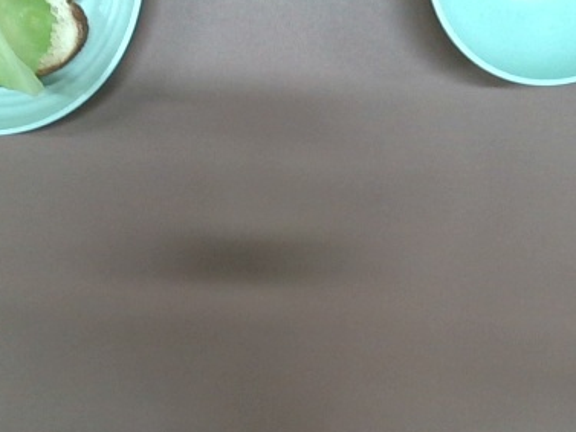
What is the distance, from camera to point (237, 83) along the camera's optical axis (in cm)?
36.3

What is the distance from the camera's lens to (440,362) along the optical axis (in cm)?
43.2

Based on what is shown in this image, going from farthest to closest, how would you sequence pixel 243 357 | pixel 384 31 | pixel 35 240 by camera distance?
1. pixel 243 357
2. pixel 35 240
3. pixel 384 31

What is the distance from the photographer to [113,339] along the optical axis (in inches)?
16.35

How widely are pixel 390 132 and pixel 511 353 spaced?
18.9cm

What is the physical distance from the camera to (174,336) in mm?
416

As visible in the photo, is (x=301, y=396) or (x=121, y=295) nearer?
(x=121, y=295)

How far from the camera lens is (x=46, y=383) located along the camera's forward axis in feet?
1.392

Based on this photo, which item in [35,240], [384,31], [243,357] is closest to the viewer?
[384,31]

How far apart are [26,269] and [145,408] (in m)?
0.135

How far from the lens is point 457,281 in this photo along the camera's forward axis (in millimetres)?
412

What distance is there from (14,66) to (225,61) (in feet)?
0.393

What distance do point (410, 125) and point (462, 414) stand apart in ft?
0.736

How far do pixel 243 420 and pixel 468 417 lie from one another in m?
0.169

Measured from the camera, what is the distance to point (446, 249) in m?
0.404

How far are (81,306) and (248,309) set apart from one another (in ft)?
0.382

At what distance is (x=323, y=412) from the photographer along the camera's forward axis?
0.441m

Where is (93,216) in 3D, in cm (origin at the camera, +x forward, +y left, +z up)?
(38.6, 12.8, 0.0)

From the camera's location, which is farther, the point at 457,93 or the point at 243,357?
the point at 243,357

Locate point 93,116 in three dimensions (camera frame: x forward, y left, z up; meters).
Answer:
(0.366, 0.121, 0.062)

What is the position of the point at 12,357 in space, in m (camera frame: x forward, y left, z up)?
(0.416, 0.199, -0.103)

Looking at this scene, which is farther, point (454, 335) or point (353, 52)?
point (454, 335)

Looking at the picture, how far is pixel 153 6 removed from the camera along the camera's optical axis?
34.8 centimetres
